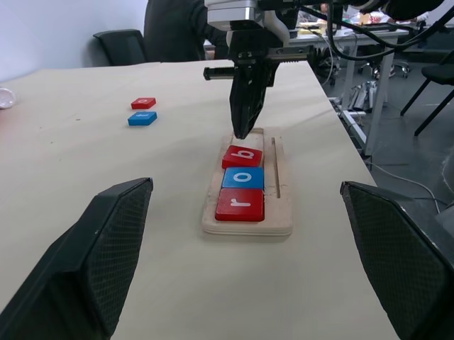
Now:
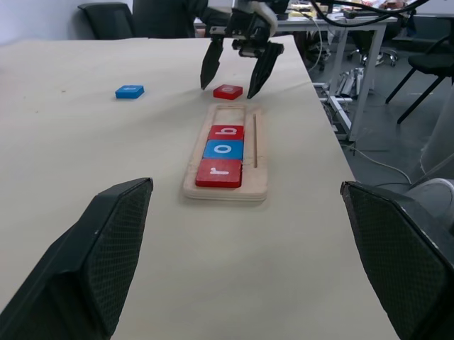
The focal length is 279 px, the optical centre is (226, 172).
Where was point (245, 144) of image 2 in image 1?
[265, 172]
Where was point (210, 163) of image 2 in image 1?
[230, 194]
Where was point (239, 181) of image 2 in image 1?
[262, 214]
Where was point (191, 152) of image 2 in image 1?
[208, 180]
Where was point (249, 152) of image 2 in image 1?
[270, 180]
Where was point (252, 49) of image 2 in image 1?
moved
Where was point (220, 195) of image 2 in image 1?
[242, 230]
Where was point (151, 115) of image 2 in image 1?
[165, 140]
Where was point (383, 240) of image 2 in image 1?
on the gripper
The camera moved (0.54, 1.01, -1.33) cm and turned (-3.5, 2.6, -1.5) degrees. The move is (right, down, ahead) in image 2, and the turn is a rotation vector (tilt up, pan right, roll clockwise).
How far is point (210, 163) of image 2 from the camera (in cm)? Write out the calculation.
In image 1: (230, 194)
Lens distortion: small
Corrected for the turn = (230, 194) rotated by (3.5, -2.6, 1.5) degrees = (217, 177)
Disparity in y = 177 - 163 = 14 px
Pixels from centre = 177 - 172 = 5 px
Depth = (focal length * move down - pixels from centre * move ahead) / disparity = (279 * 1.01 - 5 * (-1.33)) / 14 = (281.79 - (-6.65)) / 14 = 288.44 / 14 = 20.6 cm
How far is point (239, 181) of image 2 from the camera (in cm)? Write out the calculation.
In image 1: (262, 214)
Lens distortion: small
Corrected for the turn = (262, 214) rotated by (3.5, -2.6, 1.5) degrees = (248, 197)
Disparity in y = 197 - 181 = 16 px
Pixels from centre = 197 - 172 = 25 px
Depth = (focal length * move down - pixels from centre * move ahead) / disparity = (279 * 1.01 - 25 * (-1.33)) / 16 = (281.79 - (-33.25)) / 16 = 315.04 / 16 = 19.7 cm
